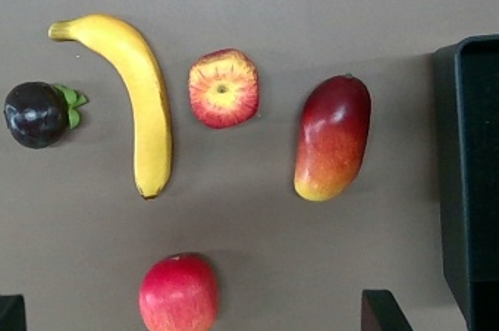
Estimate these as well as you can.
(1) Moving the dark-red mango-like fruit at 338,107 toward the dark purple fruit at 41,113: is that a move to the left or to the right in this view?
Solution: left
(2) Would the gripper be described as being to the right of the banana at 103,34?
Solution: Yep.
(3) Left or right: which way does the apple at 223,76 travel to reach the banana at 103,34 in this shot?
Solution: left
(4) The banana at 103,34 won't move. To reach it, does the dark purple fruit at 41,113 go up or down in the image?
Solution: up
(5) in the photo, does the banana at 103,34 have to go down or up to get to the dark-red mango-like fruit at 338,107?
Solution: down
